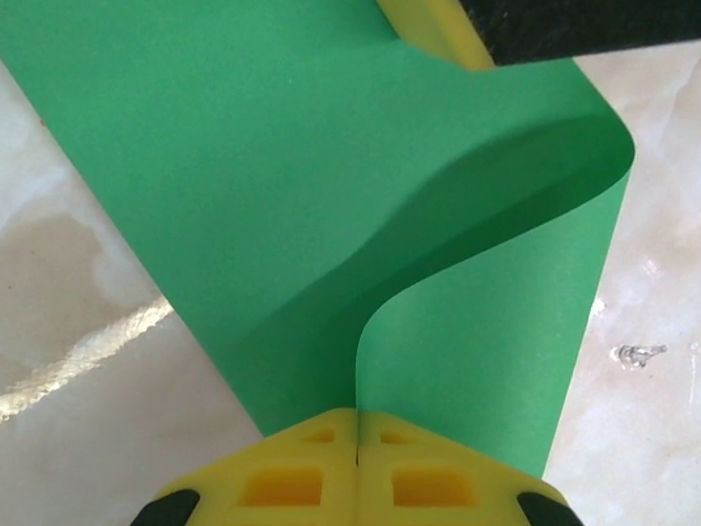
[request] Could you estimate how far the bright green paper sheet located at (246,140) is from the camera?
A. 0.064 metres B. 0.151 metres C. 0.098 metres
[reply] C. 0.098 metres
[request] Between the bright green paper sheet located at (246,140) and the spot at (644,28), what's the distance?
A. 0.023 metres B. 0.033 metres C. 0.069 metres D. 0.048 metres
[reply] C. 0.069 metres
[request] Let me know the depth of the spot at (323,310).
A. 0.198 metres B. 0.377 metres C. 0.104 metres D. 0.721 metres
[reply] C. 0.104 metres
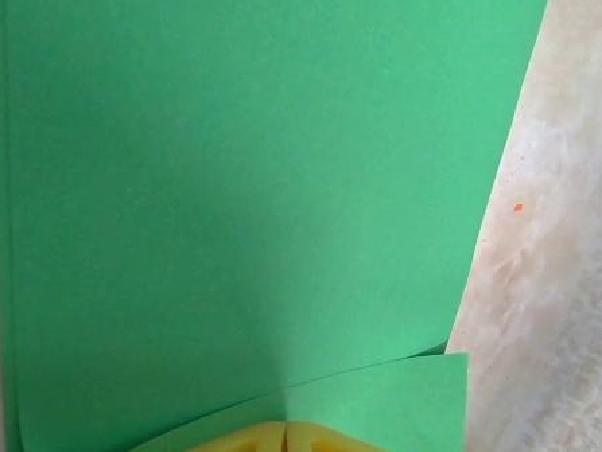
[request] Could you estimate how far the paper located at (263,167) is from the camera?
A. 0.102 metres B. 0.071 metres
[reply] B. 0.071 metres
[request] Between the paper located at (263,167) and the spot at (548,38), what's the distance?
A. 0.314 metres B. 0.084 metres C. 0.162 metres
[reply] B. 0.084 metres
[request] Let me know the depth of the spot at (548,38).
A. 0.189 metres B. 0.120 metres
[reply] B. 0.120 metres
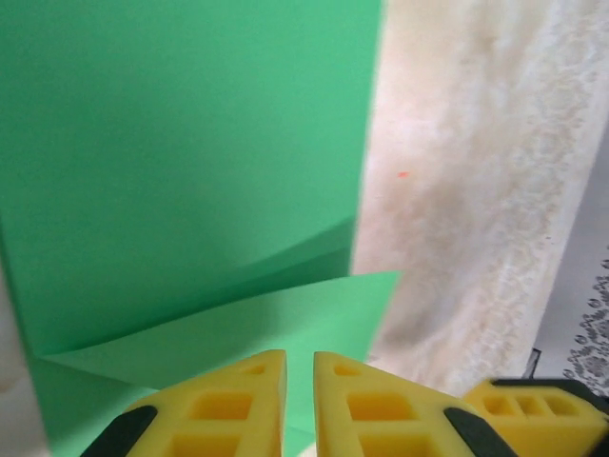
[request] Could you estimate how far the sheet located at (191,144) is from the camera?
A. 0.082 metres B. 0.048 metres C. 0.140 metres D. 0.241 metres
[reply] A. 0.082 metres
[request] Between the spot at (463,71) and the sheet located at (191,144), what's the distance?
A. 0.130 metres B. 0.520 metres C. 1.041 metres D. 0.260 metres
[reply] A. 0.130 metres
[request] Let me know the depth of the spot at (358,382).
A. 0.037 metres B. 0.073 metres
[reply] B. 0.073 metres
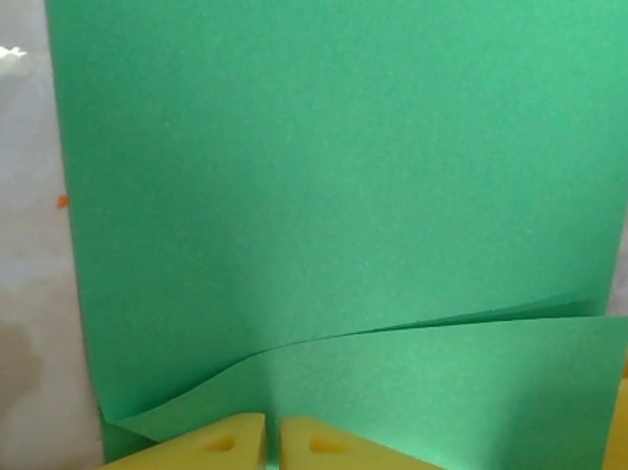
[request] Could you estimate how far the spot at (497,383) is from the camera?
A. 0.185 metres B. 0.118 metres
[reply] B. 0.118 metres
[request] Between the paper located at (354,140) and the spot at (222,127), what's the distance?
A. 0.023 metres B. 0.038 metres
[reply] A. 0.023 metres
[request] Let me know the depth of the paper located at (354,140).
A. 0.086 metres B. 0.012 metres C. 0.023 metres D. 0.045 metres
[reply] A. 0.086 metres
